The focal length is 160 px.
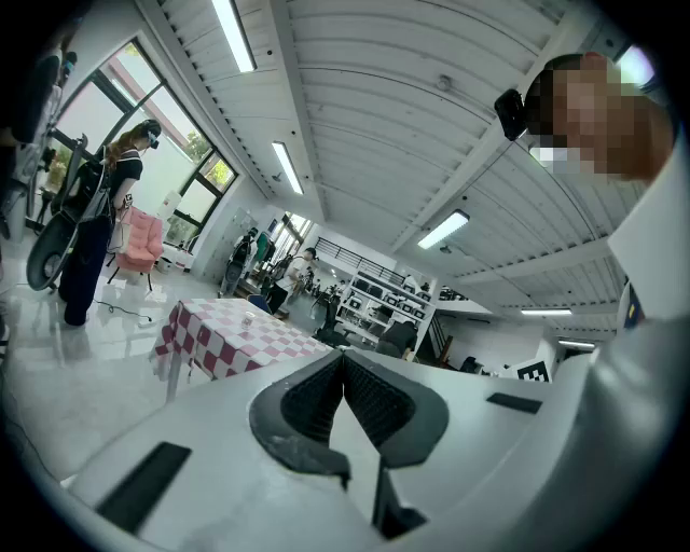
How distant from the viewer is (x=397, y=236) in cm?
362.6

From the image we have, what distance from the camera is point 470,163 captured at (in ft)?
3.88

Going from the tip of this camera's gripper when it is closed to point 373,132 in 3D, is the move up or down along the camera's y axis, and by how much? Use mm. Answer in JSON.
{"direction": "up", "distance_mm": 1665}

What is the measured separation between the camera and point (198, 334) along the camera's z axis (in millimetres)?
553

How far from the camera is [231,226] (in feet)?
10.34

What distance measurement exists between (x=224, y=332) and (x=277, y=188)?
4.42 m

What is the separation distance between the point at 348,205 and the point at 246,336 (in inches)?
127.96

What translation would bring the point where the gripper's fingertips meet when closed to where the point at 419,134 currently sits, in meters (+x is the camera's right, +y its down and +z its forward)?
(0.784, -1.480, 1.180)

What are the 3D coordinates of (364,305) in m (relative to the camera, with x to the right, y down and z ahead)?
(0.507, 0.798, 3.754)

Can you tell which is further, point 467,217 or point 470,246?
point 470,246

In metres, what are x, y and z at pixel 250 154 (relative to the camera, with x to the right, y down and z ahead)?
(-2.044, -2.591, 2.843)

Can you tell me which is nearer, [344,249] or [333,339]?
[333,339]

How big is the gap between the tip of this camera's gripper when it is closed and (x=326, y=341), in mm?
2853

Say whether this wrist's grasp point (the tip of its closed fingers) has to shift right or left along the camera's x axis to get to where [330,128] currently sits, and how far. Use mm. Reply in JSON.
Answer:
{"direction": "left", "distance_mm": 172}

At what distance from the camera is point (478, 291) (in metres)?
3.89

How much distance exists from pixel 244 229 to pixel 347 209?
254.4 centimetres

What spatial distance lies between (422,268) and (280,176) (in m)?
4.25

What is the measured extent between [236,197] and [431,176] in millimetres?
4075

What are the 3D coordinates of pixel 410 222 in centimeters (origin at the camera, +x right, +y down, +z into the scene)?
(122.4, -90.3, 278.9)

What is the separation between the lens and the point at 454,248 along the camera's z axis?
112.47 inches

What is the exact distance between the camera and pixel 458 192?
163.2 cm

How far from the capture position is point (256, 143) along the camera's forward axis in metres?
2.44

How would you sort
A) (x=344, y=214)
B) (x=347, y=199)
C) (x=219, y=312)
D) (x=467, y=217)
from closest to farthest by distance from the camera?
(x=219, y=312)
(x=467, y=217)
(x=347, y=199)
(x=344, y=214)

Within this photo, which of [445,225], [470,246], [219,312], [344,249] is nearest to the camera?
[219,312]

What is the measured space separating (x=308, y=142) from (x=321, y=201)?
154.5 cm

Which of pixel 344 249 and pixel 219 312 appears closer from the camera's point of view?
pixel 219 312

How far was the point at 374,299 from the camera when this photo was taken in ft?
11.86
